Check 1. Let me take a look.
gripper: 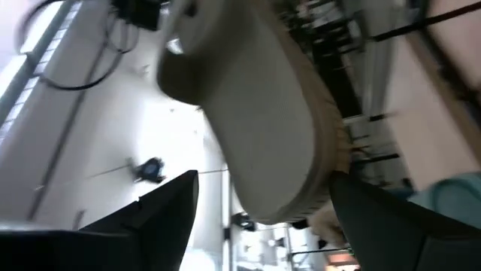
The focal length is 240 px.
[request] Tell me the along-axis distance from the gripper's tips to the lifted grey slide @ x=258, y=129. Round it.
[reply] 2 in
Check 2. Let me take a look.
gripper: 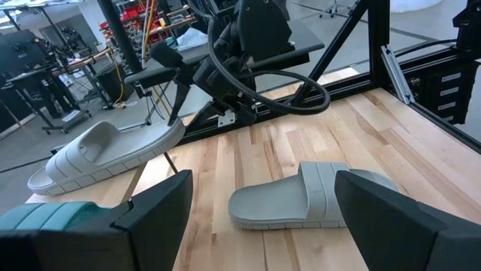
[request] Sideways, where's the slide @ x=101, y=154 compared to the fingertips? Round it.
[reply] 9 in left
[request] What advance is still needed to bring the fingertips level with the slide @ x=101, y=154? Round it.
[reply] 9 in
